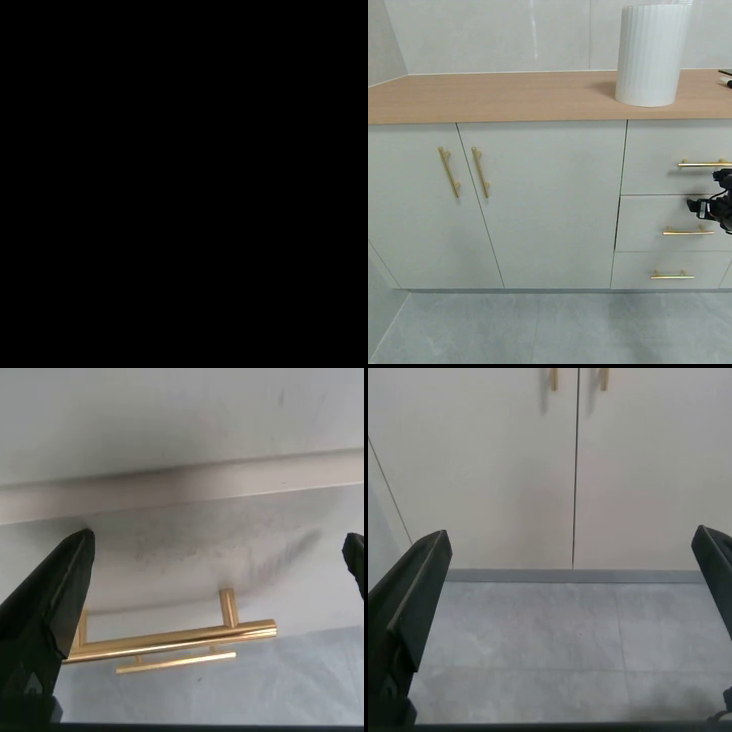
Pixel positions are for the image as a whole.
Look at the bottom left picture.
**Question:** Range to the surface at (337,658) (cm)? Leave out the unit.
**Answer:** 61

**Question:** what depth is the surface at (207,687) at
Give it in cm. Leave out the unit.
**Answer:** 60

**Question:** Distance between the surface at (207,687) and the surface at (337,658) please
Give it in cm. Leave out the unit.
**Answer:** 25

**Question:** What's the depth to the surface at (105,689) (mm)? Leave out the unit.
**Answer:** 617

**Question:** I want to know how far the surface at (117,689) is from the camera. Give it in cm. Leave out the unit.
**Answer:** 61

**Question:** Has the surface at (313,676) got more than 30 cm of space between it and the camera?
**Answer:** yes

